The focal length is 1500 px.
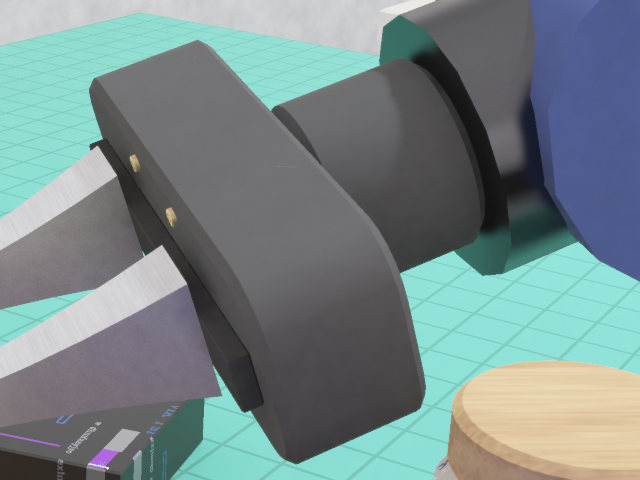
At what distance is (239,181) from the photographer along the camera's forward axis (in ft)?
1.249

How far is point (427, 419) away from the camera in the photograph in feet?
2.133

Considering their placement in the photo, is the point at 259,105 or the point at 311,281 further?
the point at 259,105

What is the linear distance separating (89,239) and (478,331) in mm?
356

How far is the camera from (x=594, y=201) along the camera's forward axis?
1.295 feet

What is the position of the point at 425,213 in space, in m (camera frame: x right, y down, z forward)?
(0.028, -0.007, 0.404)

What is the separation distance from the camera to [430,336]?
29.02 inches

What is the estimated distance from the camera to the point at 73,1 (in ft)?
10.460

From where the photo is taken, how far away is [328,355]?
1.148 feet

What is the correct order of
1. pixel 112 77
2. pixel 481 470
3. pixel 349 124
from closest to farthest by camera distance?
pixel 481 470 → pixel 349 124 → pixel 112 77

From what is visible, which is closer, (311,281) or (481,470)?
(481,470)

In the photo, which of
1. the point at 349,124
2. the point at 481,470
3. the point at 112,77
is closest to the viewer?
the point at 481,470

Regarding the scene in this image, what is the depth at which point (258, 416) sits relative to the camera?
0.384 metres

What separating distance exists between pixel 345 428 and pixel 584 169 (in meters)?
0.094

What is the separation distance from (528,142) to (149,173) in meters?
0.101

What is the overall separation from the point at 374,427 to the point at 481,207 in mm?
76

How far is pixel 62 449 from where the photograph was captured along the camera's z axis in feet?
1.785

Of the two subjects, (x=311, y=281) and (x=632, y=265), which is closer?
(x=311, y=281)

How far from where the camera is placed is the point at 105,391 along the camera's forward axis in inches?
14.90

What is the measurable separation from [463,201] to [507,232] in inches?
0.58

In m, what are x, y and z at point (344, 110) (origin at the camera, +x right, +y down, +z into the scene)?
(0.007, -0.035, 0.404)

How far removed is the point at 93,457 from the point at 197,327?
0.182 metres

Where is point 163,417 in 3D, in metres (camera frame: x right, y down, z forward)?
(-0.060, 0.068, 0.573)
